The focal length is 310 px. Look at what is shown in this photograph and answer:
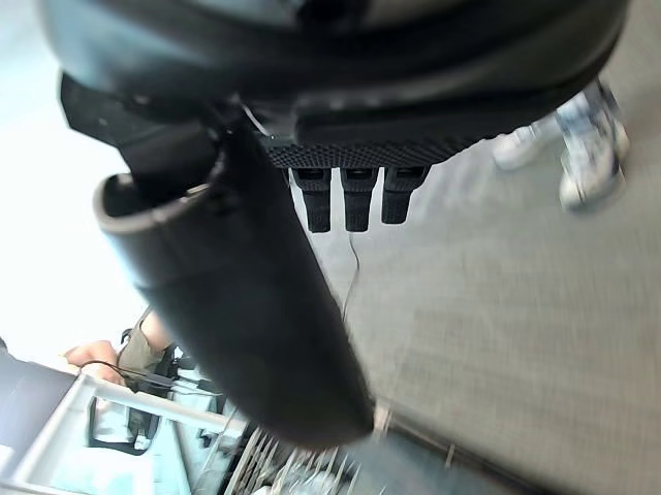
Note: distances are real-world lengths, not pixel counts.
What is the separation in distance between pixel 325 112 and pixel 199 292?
0.125ft

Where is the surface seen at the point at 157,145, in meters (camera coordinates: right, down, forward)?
(-0.029, -0.018, 0.051)

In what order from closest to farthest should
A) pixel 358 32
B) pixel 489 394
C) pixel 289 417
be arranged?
pixel 358 32
pixel 289 417
pixel 489 394

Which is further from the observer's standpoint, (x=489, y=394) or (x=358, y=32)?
(x=489, y=394)

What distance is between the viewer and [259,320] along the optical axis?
0.06 m

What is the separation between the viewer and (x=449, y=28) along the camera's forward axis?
0.04 m

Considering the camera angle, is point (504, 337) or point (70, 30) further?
point (504, 337)

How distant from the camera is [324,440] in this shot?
0.243 ft

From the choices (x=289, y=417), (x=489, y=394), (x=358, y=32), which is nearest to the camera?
(x=358, y=32)

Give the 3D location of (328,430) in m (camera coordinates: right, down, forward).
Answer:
(-0.002, 0.042, 0.073)

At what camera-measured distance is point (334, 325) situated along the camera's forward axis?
7.0 centimetres

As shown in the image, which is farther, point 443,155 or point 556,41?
point 443,155

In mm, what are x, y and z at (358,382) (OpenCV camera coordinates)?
(6, 32, 77)

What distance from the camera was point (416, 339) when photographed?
0.90m

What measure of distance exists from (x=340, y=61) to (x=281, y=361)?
0.06 metres

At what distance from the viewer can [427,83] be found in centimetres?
4.7

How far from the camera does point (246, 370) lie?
6.4 cm

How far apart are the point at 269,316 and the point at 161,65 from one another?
4.4cm

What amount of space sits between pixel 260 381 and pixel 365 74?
0.199 ft

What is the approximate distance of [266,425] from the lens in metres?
0.07

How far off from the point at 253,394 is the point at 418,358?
877 millimetres

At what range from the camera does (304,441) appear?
7.3 centimetres

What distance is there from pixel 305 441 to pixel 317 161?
0.07 metres
